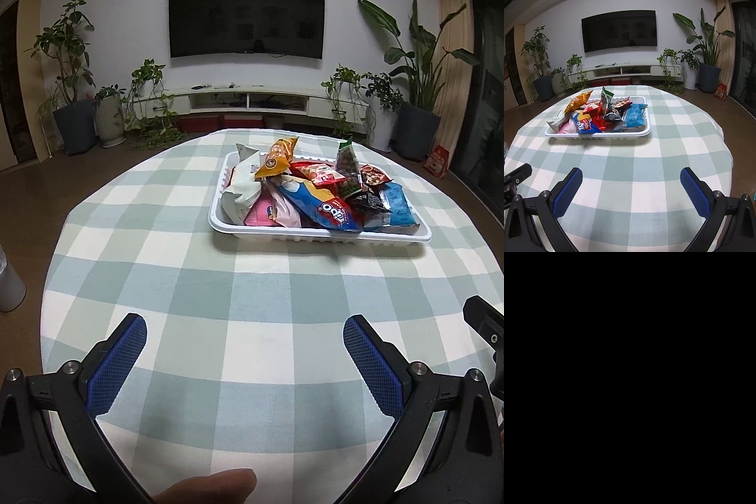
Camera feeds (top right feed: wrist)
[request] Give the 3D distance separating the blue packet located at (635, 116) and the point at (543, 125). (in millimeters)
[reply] 320
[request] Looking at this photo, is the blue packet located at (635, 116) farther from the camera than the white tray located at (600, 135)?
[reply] Yes.
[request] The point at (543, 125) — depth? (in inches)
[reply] 13.2
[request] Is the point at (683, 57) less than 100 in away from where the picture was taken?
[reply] Yes.
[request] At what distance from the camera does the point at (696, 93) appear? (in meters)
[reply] 1.731
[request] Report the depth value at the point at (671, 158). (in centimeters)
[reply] 20.7
